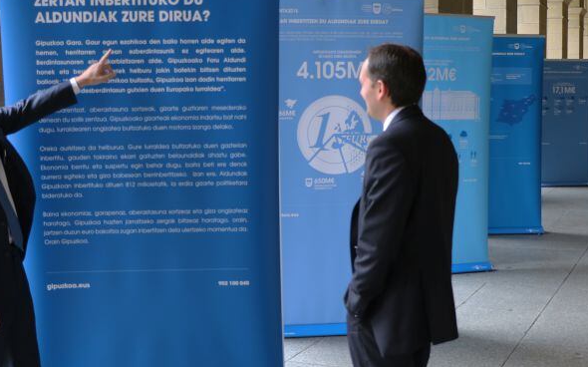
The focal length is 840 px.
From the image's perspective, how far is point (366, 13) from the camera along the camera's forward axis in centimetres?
545

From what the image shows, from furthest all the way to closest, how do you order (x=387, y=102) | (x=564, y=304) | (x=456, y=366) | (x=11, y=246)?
(x=564, y=304) → (x=456, y=366) → (x=11, y=246) → (x=387, y=102)

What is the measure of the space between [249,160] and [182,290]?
0.64 metres

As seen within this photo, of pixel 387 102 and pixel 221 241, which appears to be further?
pixel 221 241

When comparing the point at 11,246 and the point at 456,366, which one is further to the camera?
the point at 456,366

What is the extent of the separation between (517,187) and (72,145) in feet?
23.1

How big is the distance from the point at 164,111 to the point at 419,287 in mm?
1475

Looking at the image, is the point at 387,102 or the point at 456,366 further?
the point at 456,366

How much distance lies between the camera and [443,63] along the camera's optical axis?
742 cm

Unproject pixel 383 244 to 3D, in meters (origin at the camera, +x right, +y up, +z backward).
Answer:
(0.27, -0.19, -2.58)

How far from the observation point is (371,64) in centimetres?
269

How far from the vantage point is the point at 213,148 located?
11.9 ft

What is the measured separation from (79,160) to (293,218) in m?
2.21

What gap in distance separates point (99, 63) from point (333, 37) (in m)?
2.34

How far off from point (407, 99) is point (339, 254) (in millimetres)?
3038

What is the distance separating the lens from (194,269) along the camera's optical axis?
144 inches

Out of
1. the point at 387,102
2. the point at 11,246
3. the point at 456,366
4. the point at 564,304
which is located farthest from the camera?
the point at 564,304

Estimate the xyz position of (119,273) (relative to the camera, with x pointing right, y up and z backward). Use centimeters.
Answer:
(-76, -39, -366)

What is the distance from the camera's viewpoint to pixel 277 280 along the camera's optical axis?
373cm

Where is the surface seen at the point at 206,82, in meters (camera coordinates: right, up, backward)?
(-0.37, 0.43, -3.59)

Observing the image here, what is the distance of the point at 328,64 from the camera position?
215 inches

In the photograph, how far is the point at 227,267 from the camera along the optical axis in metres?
3.67

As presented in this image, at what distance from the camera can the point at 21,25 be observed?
356cm
